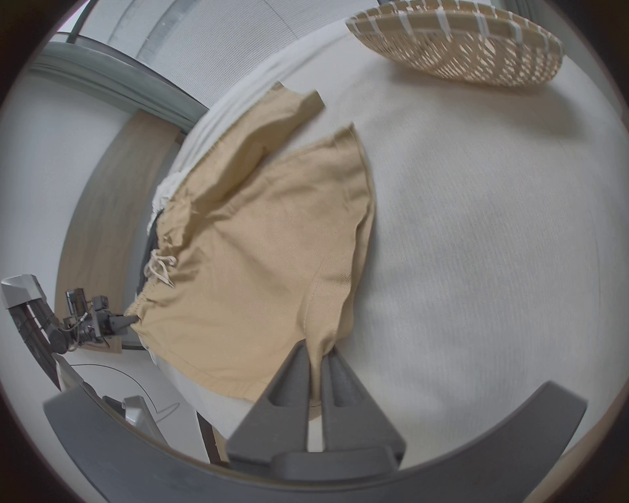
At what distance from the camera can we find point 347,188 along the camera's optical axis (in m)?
0.128

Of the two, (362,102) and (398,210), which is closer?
(398,210)

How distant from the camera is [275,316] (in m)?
0.142

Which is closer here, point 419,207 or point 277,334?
point 419,207

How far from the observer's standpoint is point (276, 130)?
188 millimetres

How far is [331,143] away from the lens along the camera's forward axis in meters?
0.150

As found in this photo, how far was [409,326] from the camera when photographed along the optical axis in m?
0.091

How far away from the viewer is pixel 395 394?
0.083m

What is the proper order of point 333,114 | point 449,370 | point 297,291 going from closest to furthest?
point 449,370 < point 297,291 < point 333,114

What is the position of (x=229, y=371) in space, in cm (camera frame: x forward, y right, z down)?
(14.7, -9.0, 12.8)

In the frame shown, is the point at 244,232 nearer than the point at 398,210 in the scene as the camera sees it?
No

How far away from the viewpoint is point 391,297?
10.1 cm

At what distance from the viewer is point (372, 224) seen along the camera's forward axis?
0.117m

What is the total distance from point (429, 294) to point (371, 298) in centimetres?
3.8

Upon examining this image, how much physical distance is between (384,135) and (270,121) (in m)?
0.142

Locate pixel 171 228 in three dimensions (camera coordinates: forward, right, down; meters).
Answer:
(0.308, -0.318, -0.054)

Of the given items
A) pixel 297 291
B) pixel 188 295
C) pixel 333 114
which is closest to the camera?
pixel 297 291

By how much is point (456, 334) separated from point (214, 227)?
29.8 centimetres

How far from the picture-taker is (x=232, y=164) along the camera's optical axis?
19.8cm

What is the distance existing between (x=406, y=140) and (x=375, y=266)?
4.10 inches

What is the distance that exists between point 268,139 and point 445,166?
20.4 cm

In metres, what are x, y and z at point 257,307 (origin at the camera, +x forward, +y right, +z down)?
(0.158, -0.055, 0.055)

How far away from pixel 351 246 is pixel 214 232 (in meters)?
0.219
